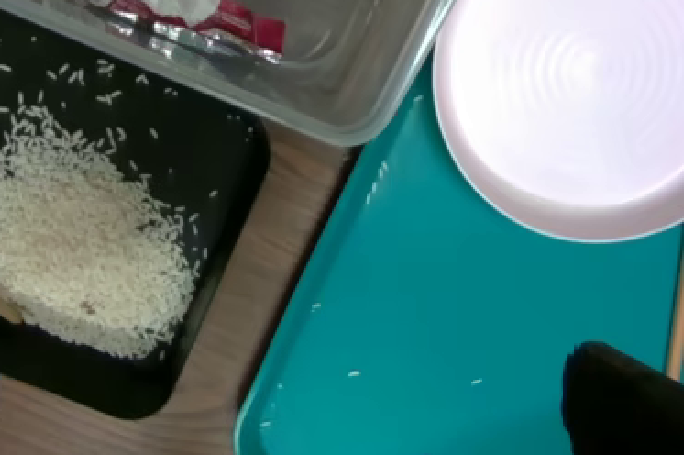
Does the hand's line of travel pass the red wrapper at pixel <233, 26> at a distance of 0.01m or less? No
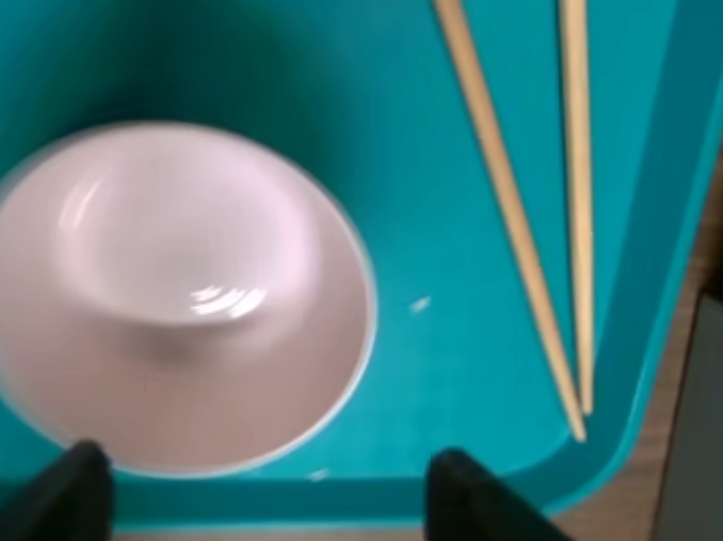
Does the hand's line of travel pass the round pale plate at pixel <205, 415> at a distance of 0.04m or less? No
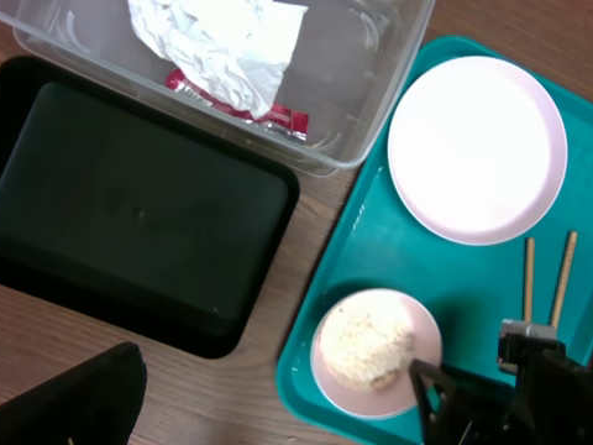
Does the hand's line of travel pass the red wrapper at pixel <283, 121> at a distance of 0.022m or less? No
